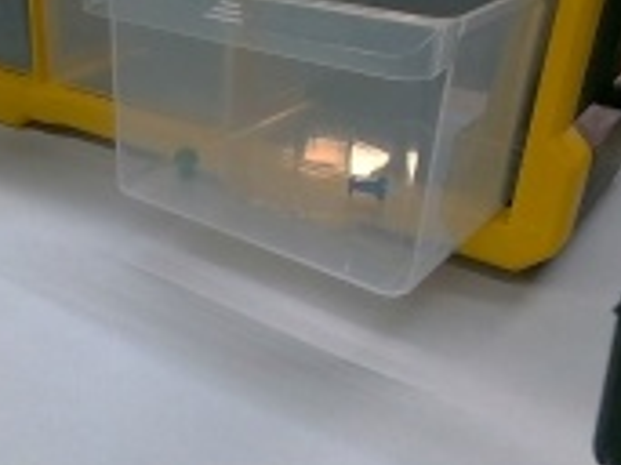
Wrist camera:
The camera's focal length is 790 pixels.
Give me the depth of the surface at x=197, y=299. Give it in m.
About 0.27 meters from the camera.

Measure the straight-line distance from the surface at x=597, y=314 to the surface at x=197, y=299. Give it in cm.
13 centimeters or so.

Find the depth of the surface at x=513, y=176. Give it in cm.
28 centimeters, roughly.

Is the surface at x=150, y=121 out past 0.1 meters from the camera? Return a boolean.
true

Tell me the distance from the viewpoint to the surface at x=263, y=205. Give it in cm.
25 centimeters.

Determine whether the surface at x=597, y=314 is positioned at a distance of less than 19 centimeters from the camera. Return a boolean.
false

